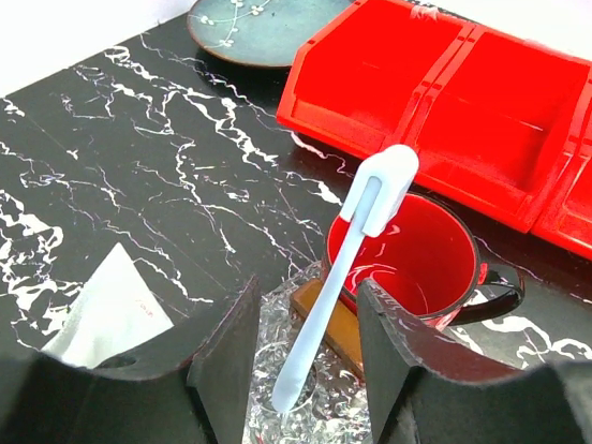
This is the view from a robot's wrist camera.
Q1. Checking: how far is the point at 97,114 from my camera right now?
a) 1.853 m b) 0.713 m c) 1.150 m d) 0.443 m
A1. d) 0.443 m

Q2. What's the straight distance from the pale toothbrush near 333,284 over to the teal plate near 268,18?
a) 0.338 m b) 0.968 m c) 0.480 m d) 0.682 m
A2. c) 0.480 m

Q3. Would you say the teal plate near 268,18 lies more than 1 m from where the camera is?
a) No b) Yes
A3. a) No

Q4. Say whether the red mug near 424,257 is located less than 0.12 m from the camera that shot this.
a) Yes b) No
A4. b) No

